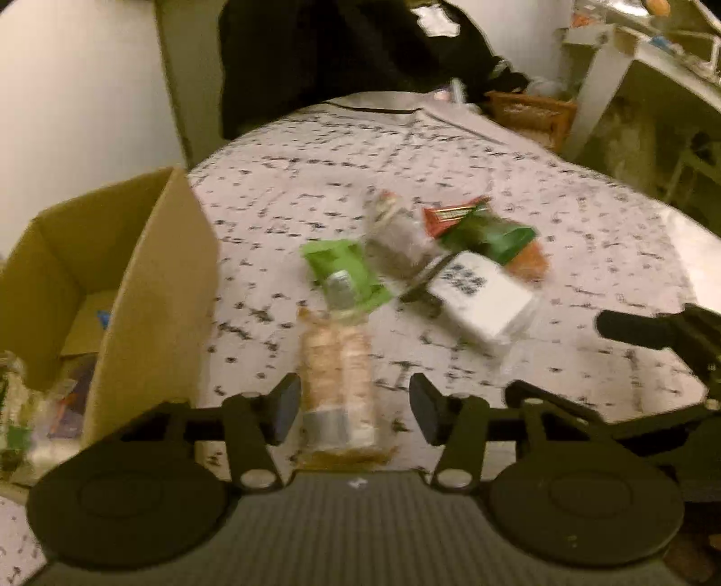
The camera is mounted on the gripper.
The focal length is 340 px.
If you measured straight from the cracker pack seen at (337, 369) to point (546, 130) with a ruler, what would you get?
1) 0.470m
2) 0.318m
1) 0.470m
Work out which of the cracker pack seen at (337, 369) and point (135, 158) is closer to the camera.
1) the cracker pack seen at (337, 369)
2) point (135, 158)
1) the cracker pack seen at (337, 369)
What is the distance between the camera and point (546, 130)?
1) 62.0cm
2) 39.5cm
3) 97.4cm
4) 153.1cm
2) 39.5cm
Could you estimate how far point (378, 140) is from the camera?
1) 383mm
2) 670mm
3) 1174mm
1) 383mm
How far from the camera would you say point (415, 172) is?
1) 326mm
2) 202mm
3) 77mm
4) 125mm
1) 326mm
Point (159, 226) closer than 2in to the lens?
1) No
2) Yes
1) No
